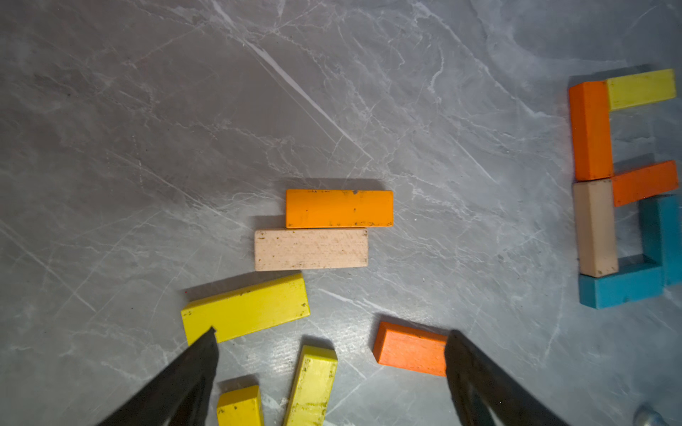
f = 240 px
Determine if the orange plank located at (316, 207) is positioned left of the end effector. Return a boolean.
true
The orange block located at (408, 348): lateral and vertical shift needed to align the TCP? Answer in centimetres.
Needs 6.3 centimetres right and 10.1 centimetres down to point at the orange block located at (408, 348).
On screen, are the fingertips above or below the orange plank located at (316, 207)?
In the frame, the fingertips are below the orange plank located at (316, 207).
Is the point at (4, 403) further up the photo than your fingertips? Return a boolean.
False.
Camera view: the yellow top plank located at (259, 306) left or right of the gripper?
Left for the yellow top plank located at (259, 306).
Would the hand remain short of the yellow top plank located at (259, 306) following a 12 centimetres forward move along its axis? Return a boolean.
false
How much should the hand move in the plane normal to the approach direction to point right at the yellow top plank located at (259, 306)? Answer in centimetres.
To line the gripper up with the yellow top plank located at (259, 306) in its own frame, it should move 5.6 centimetres left and 5.5 centimetres down.
